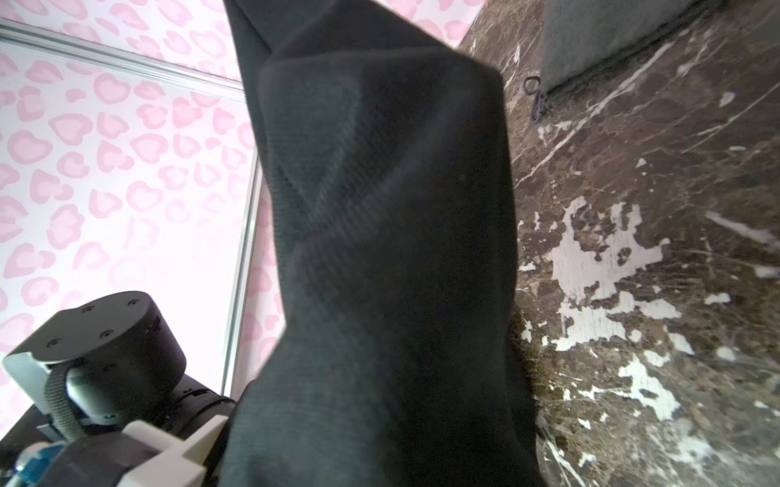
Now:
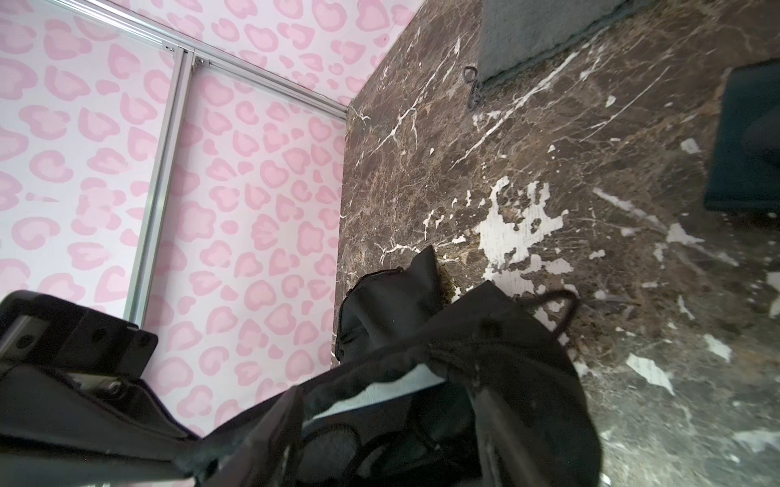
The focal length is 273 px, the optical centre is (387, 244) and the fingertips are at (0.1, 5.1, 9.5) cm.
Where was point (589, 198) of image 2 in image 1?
[700, 225]
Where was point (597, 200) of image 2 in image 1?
[713, 228]
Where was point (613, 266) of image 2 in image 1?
[744, 316]
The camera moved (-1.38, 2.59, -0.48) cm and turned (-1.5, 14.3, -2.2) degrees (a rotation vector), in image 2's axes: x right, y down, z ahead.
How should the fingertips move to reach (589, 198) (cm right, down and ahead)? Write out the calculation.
Same point in image 1: (700, 225)
Lens distortion: small, but non-square pixels can throw off triangulation
Depth ~ 23.2 cm
Right of the camera ~ 17.2 cm
Down from the camera ~ -3.6 cm
From the fingertips = (right, down, depth) - fingertips = (17.2, -3.6, 23.2) - (0.1, 5.1, 9.5) = (17.1, -8.7, 13.7) cm
Is that point where the fingertips would close? no
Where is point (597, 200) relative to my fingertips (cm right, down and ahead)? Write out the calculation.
Same point in image 1: (713, 228)
Lens distortion: small, but non-square pixels can throw off triangulation
Depth ~ 22.7 cm
Right of the camera ~ 17.5 cm
Down from the camera ~ -3.4 cm
From the fingertips = (right, down, depth) - fingertips = (17.5, -3.4, 22.7) - (0.1, 5.1, 9.5) = (17.4, -8.5, 13.2) cm
Is that point where the fingertips would close? no
